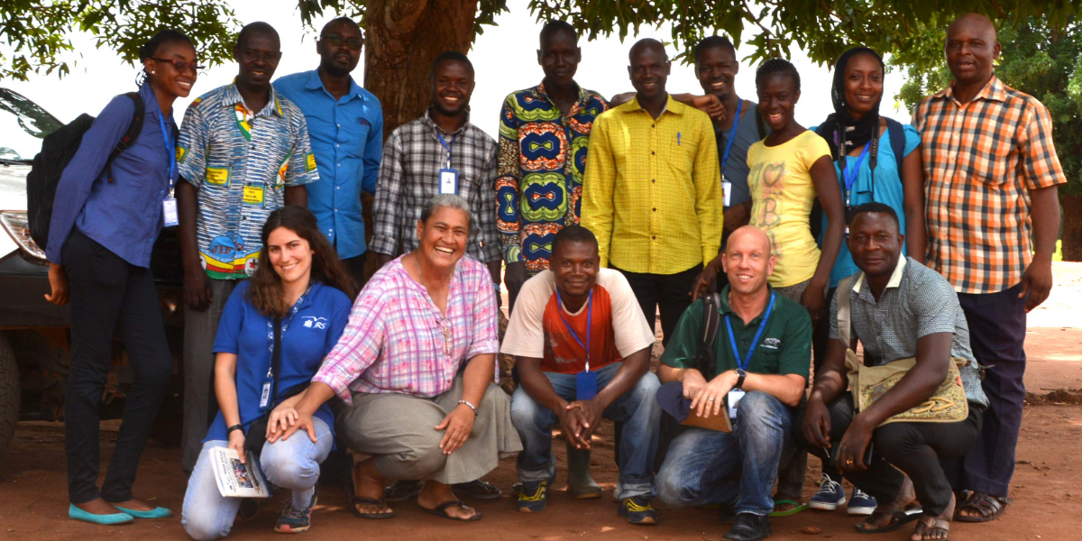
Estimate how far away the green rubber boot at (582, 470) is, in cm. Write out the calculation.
Edge pixels: (583, 449), (585, 499)
Real size: about 24.4 cm
Size in pixels = sqrt((585 - 583)^2 + (499 - 449)^2) = 50 px
Focal length: about 1000 px
Distance = focal length * real size / size in pixels = 1000 * 24.4 / 50 = 488.0 cm
